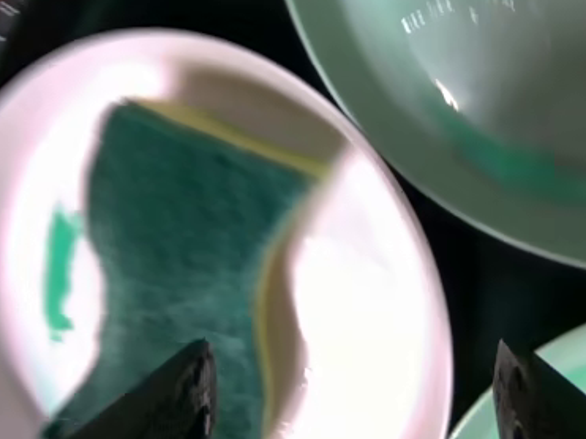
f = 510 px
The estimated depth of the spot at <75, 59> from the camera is 6.3 in.
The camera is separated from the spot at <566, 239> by 4.7 in.
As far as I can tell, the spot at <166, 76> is 6.1 in from the camera.
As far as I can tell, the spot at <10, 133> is 6.9 in from the camera.
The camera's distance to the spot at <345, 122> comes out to 5.2 in.
